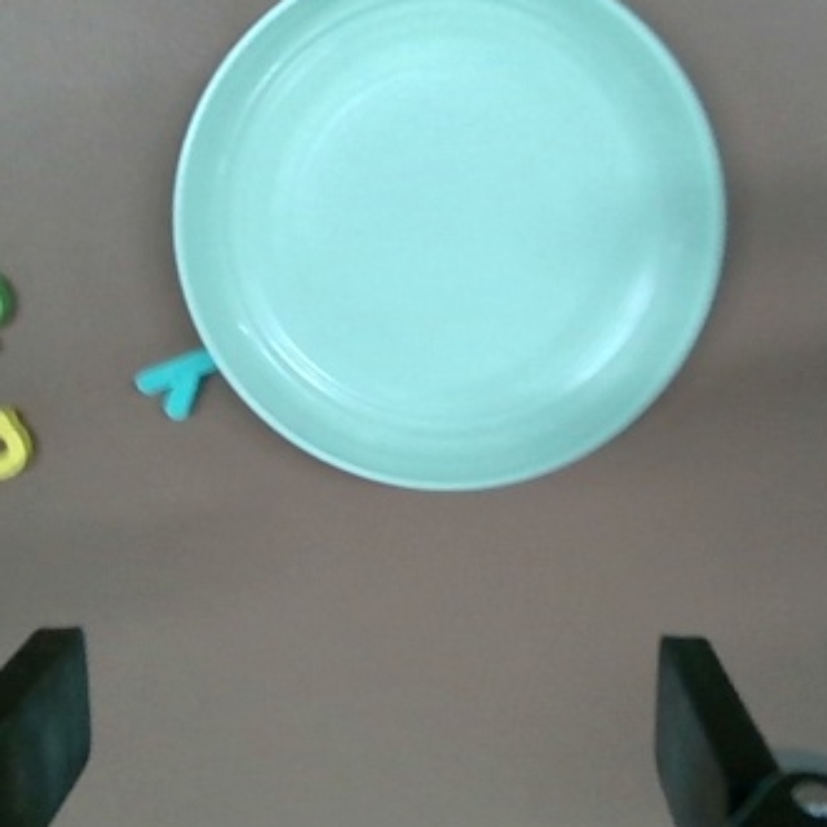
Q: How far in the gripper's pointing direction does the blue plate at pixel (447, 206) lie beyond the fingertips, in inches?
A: approx. 8.5 inches
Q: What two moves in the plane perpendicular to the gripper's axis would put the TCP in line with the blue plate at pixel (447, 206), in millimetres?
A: right: 14 millimetres, up: 73 millimetres
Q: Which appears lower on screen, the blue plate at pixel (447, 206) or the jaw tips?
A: the jaw tips
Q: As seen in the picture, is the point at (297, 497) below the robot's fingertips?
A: no
